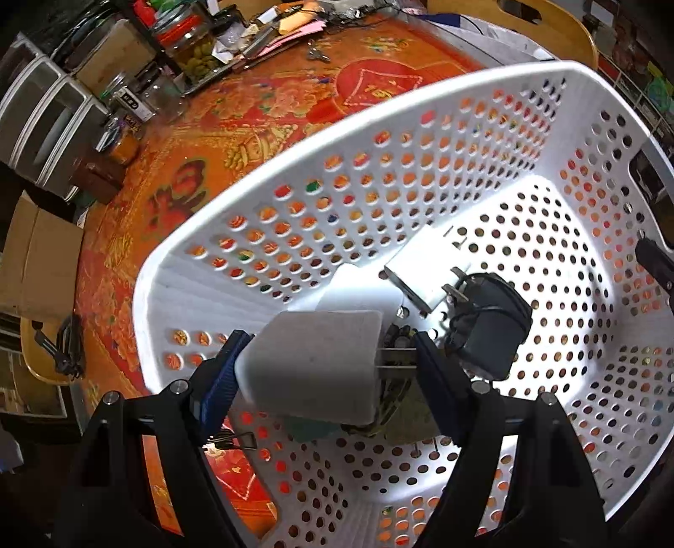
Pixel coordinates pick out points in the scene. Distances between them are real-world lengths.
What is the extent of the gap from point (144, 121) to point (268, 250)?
0.564 meters

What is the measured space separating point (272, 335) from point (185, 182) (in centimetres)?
30.7

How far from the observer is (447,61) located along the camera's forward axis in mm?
252

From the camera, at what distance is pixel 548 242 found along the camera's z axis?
0.156 metres

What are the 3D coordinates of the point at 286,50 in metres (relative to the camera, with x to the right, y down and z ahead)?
(-0.078, -0.391, 0.346)

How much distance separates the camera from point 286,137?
0.275 metres

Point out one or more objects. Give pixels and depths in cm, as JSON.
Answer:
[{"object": "basket", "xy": [422, 138], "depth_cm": 10.7}, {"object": "white charger", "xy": [312, 363], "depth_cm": 8.7}]

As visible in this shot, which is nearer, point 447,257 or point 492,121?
point 492,121

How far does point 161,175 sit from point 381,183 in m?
0.375

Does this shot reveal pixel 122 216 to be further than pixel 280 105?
Yes

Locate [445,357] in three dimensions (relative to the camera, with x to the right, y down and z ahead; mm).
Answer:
(45, 35, 88)

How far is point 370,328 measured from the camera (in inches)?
4.03

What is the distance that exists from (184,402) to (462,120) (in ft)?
0.546

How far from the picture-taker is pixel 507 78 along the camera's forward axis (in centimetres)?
8.2

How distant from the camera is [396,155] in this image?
4.39 inches

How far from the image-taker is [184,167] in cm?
31.8

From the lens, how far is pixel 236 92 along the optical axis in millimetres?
340

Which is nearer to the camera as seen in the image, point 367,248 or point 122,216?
point 367,248
